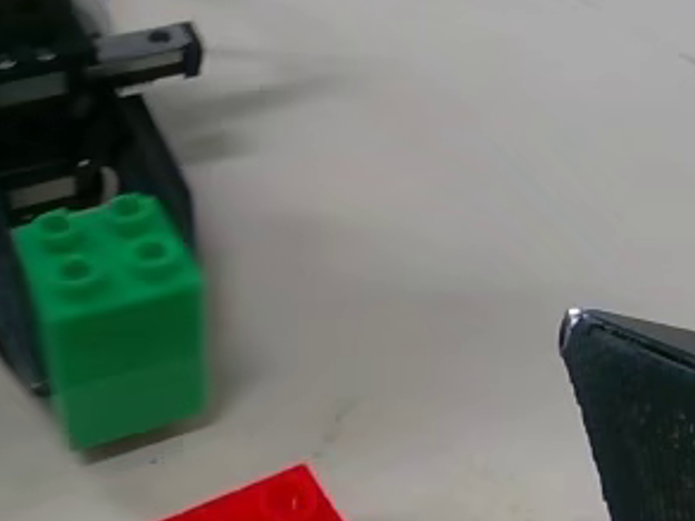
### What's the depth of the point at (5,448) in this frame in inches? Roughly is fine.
8 inches

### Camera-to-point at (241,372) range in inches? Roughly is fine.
9 inches

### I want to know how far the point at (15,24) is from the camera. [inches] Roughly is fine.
9 inches

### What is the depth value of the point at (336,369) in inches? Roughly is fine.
9 inches

